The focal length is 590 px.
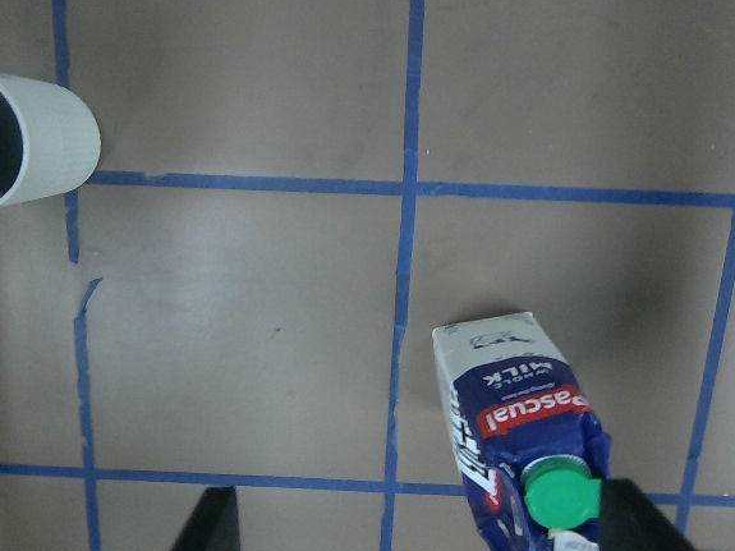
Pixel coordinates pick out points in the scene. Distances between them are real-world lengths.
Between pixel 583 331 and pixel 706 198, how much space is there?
12.7 cm

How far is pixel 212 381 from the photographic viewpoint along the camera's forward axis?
0.462 meters

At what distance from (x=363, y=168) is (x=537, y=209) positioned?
0.127 metres

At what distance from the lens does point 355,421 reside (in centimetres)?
46.6

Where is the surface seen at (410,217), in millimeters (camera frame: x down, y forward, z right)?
(-41, 428, 31)

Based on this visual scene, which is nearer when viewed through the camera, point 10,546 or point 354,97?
point 354,97

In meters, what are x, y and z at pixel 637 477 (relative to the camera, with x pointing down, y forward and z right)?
(0.161, 0.471, 0.215)

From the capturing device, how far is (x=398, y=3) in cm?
39.6

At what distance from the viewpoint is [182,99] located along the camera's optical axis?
414 millimetres

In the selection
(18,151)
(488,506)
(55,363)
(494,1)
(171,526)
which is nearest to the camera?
(488,506)

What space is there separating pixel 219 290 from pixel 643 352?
32.2 cm

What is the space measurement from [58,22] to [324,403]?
1.083 feet

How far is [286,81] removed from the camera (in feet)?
1.343

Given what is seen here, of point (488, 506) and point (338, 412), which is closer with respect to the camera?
point (488, 506)

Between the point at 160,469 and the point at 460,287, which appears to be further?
the point at 160,469

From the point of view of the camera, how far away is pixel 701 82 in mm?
401

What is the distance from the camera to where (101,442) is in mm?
477

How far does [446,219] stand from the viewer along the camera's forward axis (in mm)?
428

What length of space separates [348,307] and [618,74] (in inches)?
9.74

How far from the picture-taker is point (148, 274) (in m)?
0.444

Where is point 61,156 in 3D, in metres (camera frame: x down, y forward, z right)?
(-0.074, 0.370, -0.190)

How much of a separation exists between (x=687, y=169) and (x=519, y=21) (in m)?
0.156

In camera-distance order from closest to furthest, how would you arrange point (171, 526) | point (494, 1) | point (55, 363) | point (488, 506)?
point (488, 506) < point (494, 1) < point (55, 363) < point (171, 526)
